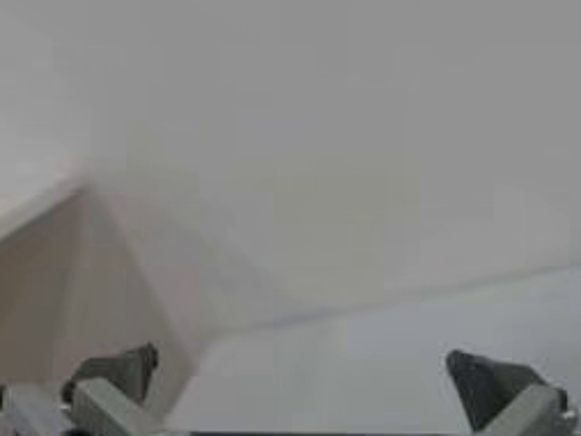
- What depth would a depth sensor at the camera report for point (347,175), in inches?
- 28.1 in.
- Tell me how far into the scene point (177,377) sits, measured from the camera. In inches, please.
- 31.6 in.
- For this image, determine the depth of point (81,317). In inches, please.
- 31.5 in.
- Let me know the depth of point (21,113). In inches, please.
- 28.9 in.
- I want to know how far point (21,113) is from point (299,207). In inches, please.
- 11.4 in.
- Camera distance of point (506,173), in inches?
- 27.3 in.
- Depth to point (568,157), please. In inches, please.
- 26.8 in.
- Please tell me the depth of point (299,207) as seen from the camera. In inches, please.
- 28.7 in.
